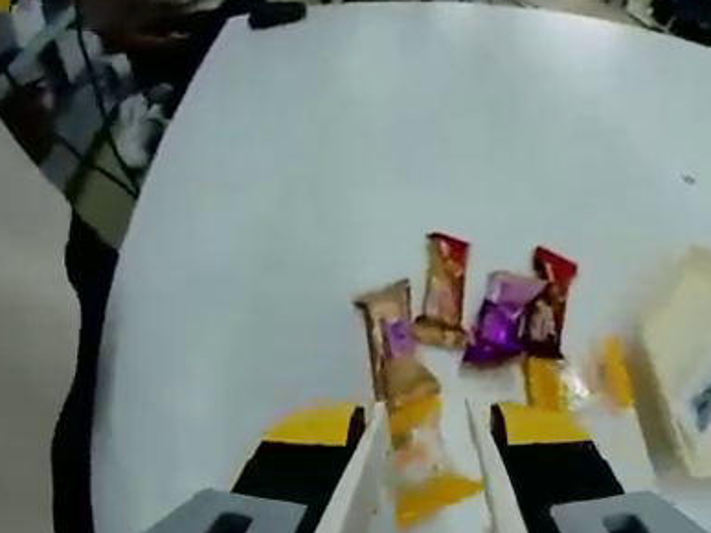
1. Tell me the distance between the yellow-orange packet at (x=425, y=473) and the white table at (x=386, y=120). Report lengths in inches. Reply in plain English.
The yellow-orange packet at (x=425, y=473) and the white table at (x=386, y=120) sit about 12.7in from each other.
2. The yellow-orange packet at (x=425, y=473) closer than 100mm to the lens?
no
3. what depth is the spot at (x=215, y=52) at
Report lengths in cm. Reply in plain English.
Relative to the camera, the spot at (x=215, y=52) sits at a depth of 50.4cm.
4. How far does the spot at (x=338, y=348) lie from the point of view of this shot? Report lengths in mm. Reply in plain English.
Measured from the camera, the spot at (x=338, y=348) is 254mm away.
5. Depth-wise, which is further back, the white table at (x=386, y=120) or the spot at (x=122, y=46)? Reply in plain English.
Given the white table at (x=386, y=120) and the spot at (x=122, y=46), the farther one from the lens is the spot at (x=122, y=46).
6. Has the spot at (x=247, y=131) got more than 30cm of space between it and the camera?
yes
